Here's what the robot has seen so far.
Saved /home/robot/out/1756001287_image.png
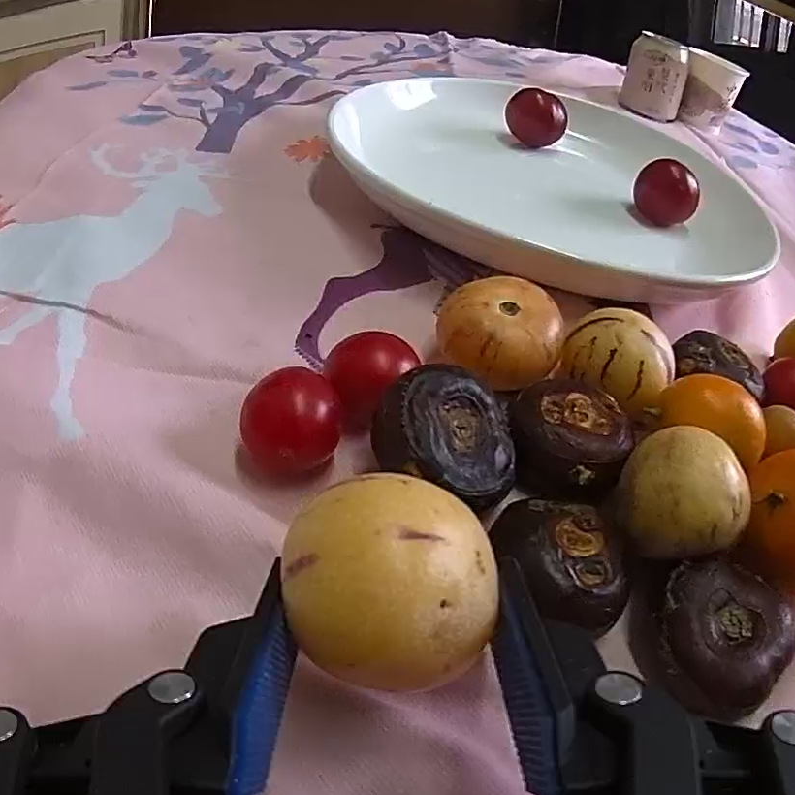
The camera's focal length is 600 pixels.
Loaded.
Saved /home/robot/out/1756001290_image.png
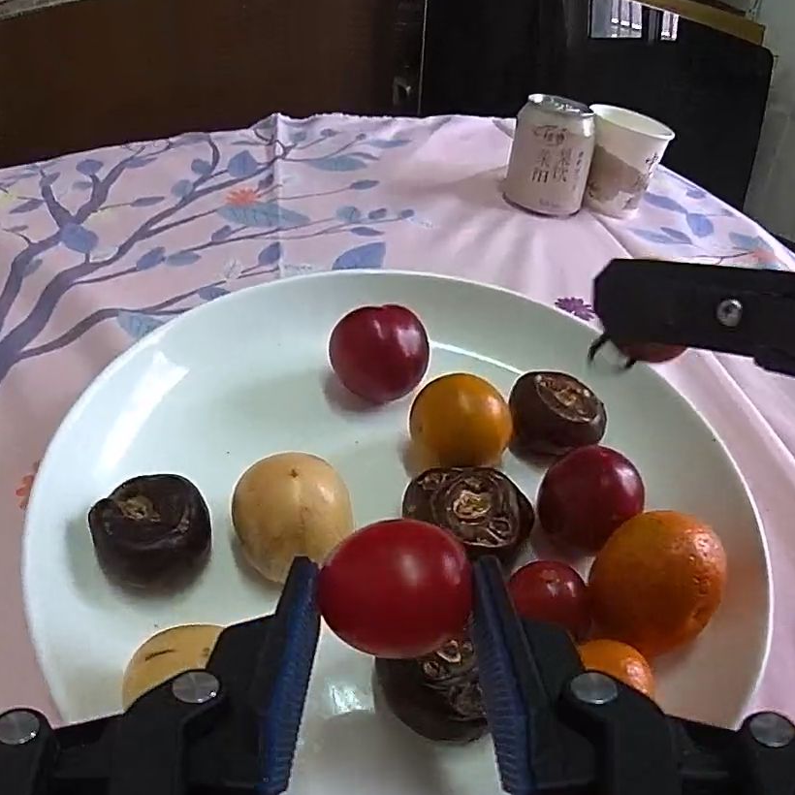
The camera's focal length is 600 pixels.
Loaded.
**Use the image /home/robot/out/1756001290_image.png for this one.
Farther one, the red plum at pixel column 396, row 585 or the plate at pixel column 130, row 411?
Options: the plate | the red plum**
the plate

